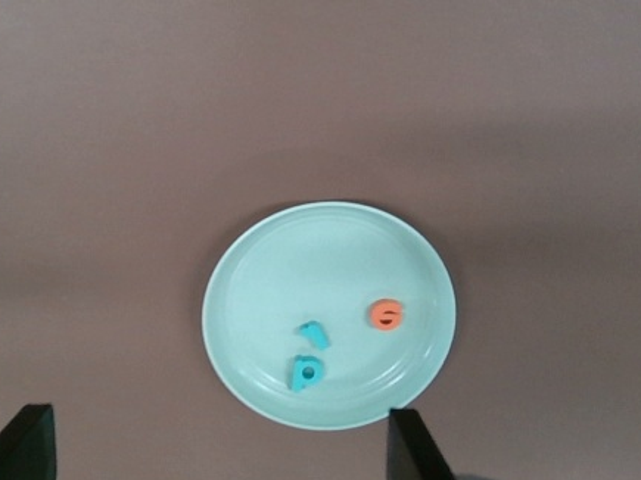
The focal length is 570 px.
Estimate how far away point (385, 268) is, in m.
0.455
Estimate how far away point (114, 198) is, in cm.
45.1
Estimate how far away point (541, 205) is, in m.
0.439
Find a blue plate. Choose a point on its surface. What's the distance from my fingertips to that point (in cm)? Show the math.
Where the fingertips would meet: pixel (226, 421), depth ≈ 16.4 cm
Blue plate: pixel (317, 262), depth ≈ 45.6 cm
Forward = object depth − fingertip depth = 45.6 − 16.4 = 29.2 cm
Right of the fingertips ≈ 5.3 cm
Down from the fingertips ≈ -2.1 cm
Distance = √(forward² + right² + down²) = √(29.2² + 5.3² + (-2.1)²) = 29.8 cm
